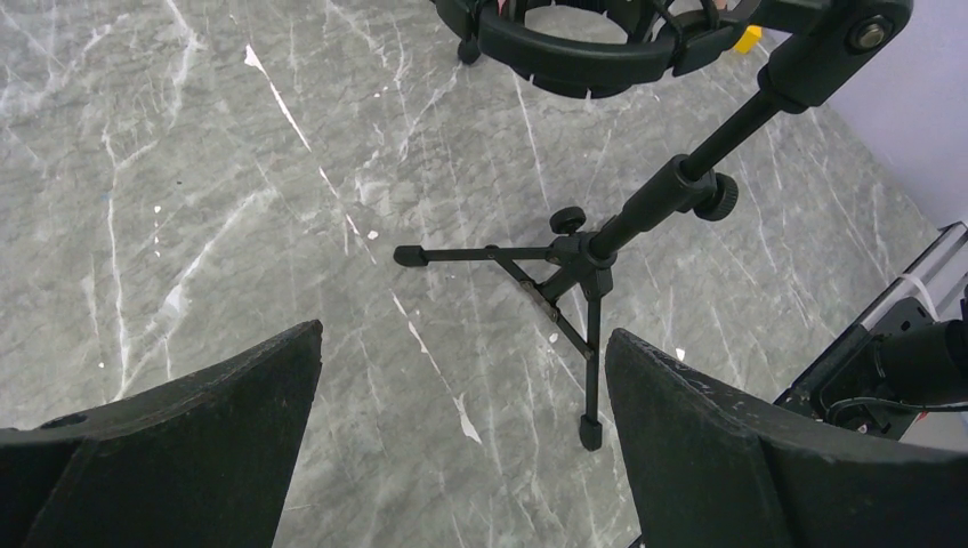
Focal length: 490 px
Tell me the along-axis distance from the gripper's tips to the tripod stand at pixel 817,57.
approximately 6.6 centimeters
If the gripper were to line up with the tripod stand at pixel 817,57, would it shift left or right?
right
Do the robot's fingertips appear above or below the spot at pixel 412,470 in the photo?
above
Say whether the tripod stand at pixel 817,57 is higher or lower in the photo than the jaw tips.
higher
